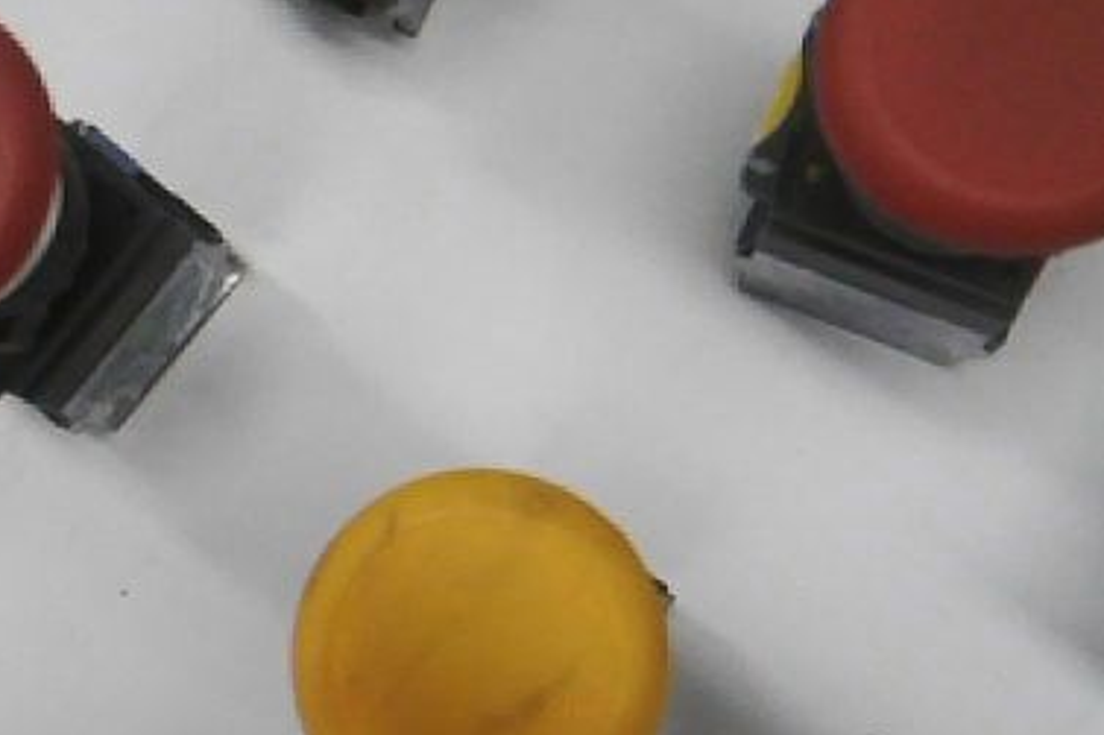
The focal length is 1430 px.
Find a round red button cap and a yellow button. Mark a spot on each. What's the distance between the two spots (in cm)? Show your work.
Round red button cap: pixel (1029, 57), depth ≈ 13.5 cm
Yellow button: pixel (481, 622), depth ≈ 14.2 cm
Difference across the image ≈ 7.4 cm
Depth difference = 14.2 - 13.5 = 0.7 cm
Total distance = √(difference across the image² + depth difference²) = √(7.4² + 0.7²) = 7.4 cm
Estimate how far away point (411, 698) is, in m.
0.142
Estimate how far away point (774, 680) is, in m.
0.207
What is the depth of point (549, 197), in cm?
21.7
